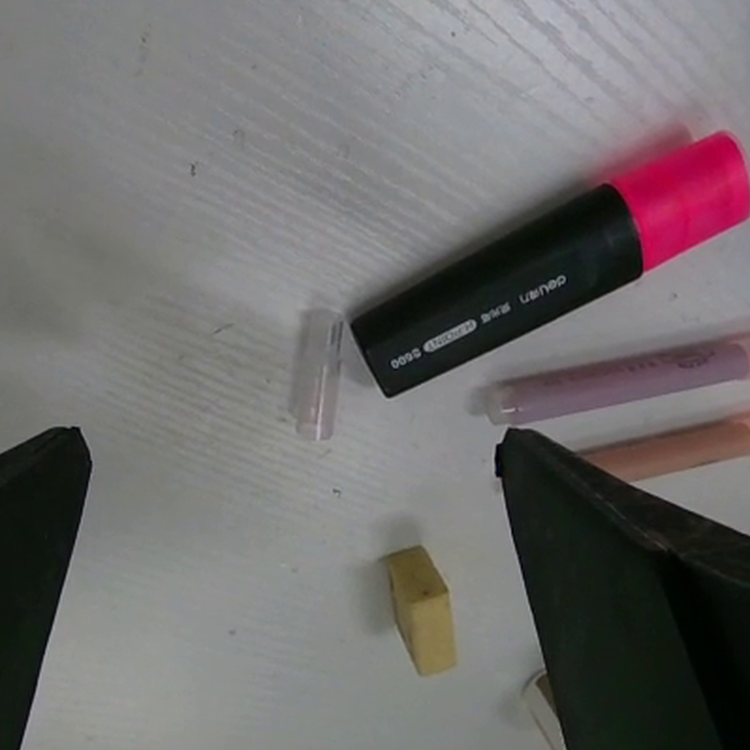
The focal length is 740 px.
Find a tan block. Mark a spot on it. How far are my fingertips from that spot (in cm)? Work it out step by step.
Where the fingertips would meet: at (292, 444), depth ≈ 14.9 cm
Tan block: at (418, 587), depth ≈ 21.5 cm
Forward = object depth − fingertip depth = 21.5 − 14.9 = 6.6 cm
Right of the fingertips ≈ 3.4 cm
Down from the fingertips ≈ 4.9 cm
Distance = √(forward² + right² + down²) = √(6.6² + 3.4² + 4.9²) = 8.9 cm
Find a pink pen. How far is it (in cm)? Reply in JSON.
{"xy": [598, 386], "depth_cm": 20.8}
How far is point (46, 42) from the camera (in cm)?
14.3
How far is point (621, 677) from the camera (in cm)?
9.1
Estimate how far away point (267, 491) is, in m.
0.205
